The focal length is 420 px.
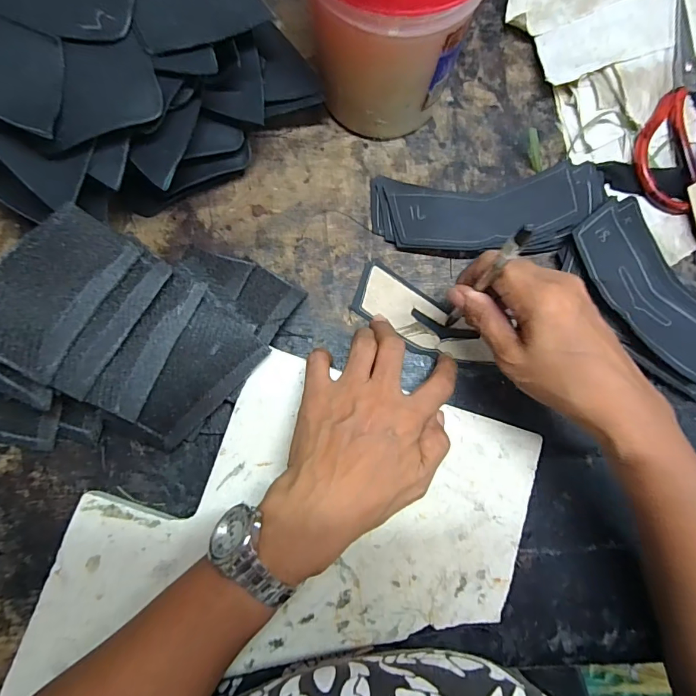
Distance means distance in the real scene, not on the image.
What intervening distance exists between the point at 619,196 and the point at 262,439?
35.2cm

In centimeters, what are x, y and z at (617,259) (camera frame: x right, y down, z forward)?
(21.4, -7.1, 32.9)

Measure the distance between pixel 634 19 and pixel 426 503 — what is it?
44.3 cm

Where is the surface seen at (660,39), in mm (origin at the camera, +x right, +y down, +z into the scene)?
(270, -268, 355)

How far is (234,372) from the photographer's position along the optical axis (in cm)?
29.8

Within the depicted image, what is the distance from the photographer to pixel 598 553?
0.312m

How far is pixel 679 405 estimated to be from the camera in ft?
1.089

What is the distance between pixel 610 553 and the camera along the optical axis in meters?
0.312

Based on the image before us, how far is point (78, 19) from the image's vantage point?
26.8 cm

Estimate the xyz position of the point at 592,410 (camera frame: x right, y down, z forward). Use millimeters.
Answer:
(133, 33, 228)

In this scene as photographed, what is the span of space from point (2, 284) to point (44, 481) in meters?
0.148

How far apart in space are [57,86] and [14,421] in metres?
0.232

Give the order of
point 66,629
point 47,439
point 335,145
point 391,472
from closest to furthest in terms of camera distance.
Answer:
point 391,472 < point 66,629 < point 47,439 < point 335,145

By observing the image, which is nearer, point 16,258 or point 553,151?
point 16,258

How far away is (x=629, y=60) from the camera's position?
1.163 ft

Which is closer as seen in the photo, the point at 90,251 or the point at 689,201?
the point at 90,251

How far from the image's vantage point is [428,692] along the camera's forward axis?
20.3 centimetres

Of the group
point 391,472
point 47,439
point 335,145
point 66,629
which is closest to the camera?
point 391,472

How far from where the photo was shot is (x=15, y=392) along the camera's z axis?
284 mm

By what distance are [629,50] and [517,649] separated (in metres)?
0.490

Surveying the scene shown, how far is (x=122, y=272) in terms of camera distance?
0.272 m

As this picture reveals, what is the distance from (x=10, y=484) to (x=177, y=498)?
0.122m
